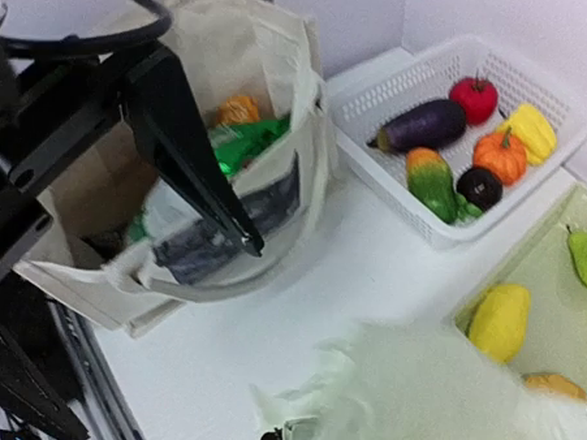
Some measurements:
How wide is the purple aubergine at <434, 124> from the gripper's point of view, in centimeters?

It's about 6 cm across.

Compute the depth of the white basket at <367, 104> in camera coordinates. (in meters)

Roughly 0.62 m.

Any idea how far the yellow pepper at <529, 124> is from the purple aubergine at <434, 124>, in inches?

6 in or so.

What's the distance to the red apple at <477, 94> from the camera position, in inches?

Approximately 24 in.

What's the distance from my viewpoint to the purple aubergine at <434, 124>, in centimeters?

Approximately 59 cm.

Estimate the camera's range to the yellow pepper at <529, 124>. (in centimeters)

It's roughly 58 cm from the lens.

